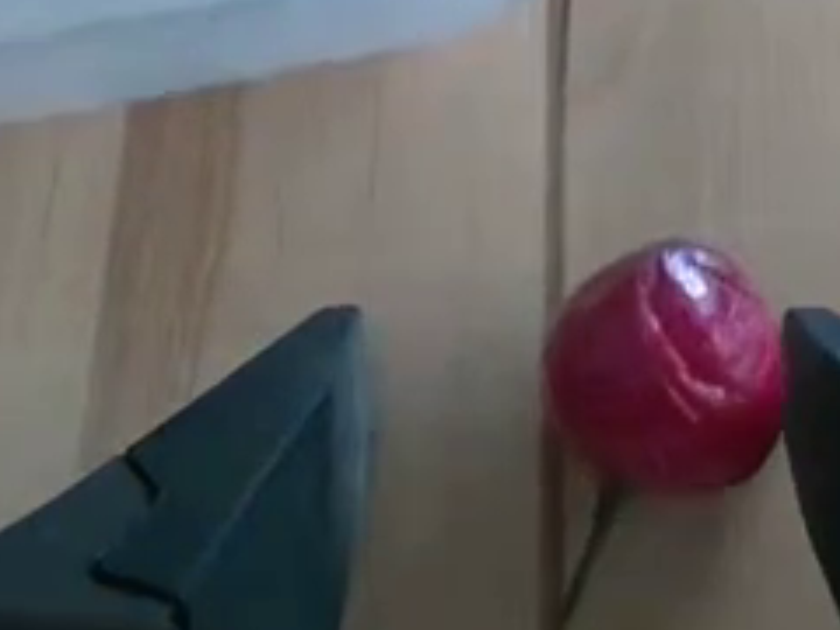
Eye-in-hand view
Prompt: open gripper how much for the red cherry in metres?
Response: It measures about 0.021 m.

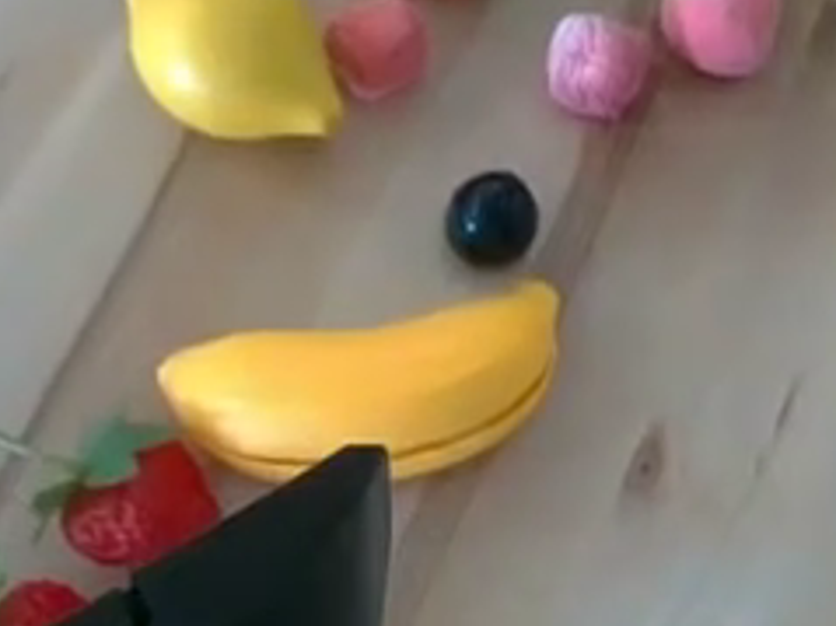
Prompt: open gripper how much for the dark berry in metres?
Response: It measures about 0.023 m.

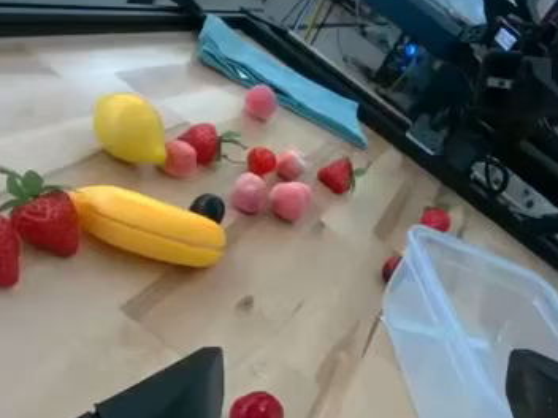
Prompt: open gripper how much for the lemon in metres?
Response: It measures about 0.054 m.

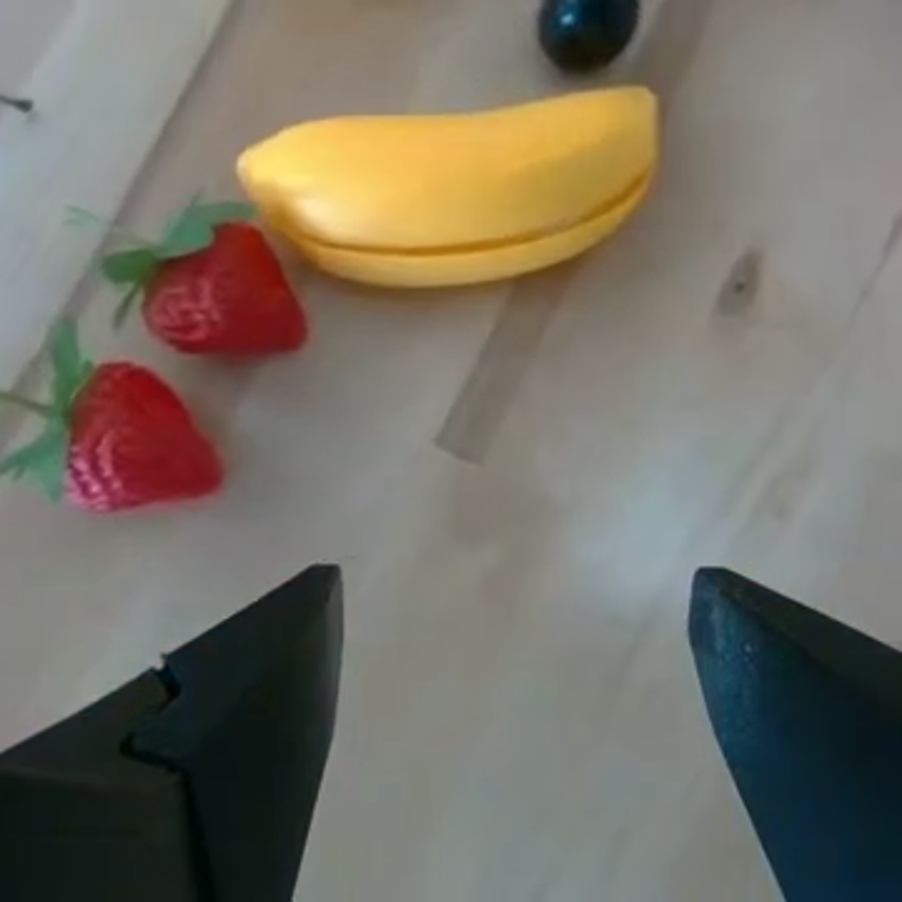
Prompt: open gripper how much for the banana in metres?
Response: It measures about 0.035 m.

